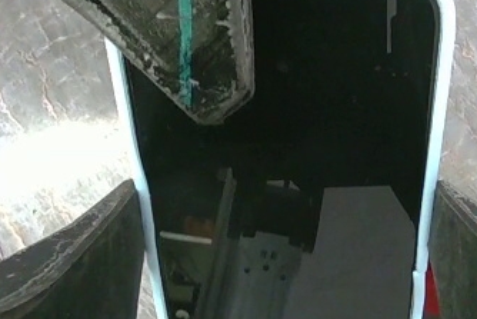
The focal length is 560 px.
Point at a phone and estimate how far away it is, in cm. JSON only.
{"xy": [287, 212], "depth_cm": 14.1}
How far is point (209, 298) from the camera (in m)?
0.155
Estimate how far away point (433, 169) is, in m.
0.133
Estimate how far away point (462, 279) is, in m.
0.116
